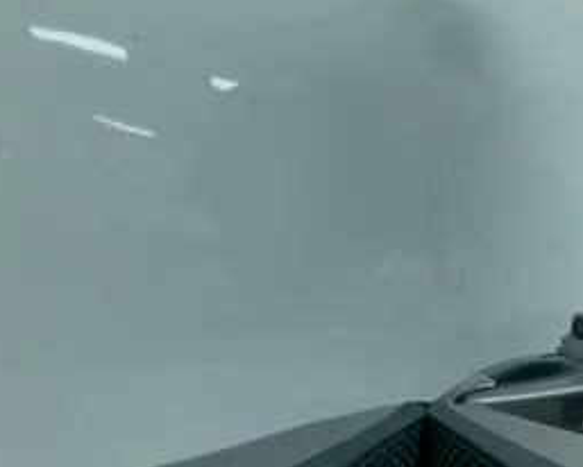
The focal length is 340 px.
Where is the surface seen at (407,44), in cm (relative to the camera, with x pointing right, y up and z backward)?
(9.0, 16.7, -26.4)

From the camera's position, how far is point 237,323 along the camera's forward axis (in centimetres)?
22.7

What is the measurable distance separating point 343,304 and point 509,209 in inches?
8.55

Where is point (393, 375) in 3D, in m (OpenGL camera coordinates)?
(0.079, -0.120, -0.266)

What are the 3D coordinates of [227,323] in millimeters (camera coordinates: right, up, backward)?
(-42, -56, -226)

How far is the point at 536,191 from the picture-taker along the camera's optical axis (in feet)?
1.09

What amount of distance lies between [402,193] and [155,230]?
0.18 metres

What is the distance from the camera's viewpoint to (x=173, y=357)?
215mm

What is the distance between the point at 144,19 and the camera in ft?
0.67

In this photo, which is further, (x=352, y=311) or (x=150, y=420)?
(x=352, y=311)

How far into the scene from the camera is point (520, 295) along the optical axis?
32.5 centimetres

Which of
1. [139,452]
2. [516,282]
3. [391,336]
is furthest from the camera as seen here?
[516,282]

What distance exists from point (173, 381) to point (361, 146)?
20.6 centimetres

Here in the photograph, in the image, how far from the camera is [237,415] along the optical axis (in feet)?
0.74

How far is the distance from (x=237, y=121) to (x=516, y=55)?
33.4 centimetres

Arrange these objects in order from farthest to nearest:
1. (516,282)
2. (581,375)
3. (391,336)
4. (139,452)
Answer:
(516,282) > (391,336) > (139,452) > (581,375)

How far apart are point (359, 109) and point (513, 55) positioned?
23.9cm

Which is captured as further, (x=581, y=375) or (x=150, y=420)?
(x=150, y=420)

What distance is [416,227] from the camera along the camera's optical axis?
27.2cm

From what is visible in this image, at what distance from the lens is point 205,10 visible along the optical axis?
21.4 centimetres

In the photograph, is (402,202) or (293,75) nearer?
(293,75)

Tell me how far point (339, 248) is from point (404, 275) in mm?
65

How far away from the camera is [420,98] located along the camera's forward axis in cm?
27.0
